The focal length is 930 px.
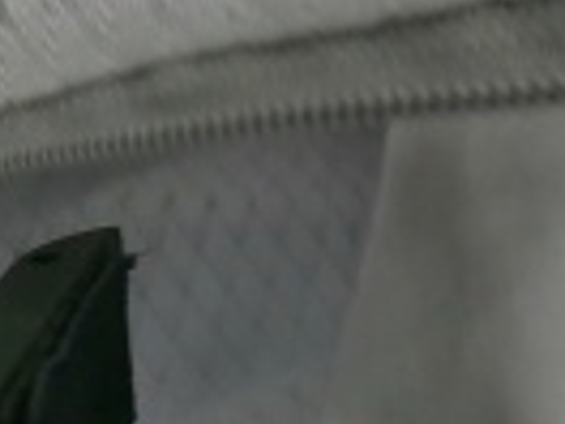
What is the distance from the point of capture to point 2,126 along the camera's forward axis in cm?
8.2

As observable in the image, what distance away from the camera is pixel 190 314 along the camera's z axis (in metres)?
0.129

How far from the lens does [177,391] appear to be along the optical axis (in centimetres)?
13.1

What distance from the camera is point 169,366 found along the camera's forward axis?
13.1 cm

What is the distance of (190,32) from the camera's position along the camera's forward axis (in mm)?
72

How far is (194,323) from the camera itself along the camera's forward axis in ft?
0.425

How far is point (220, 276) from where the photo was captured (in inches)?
5.03

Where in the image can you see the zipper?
(515,62)
